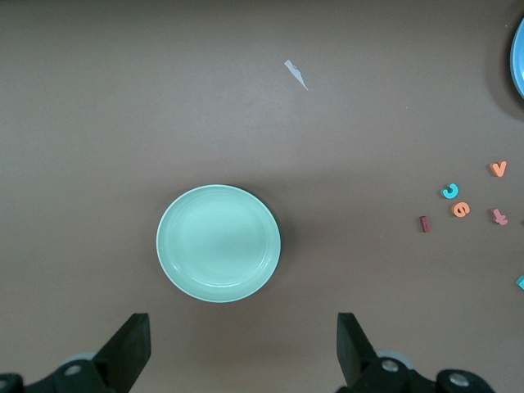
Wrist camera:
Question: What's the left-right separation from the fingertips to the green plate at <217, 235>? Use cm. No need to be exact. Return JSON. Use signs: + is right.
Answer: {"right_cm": -7}

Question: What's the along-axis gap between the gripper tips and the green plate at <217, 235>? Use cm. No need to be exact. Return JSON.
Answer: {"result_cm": 36}

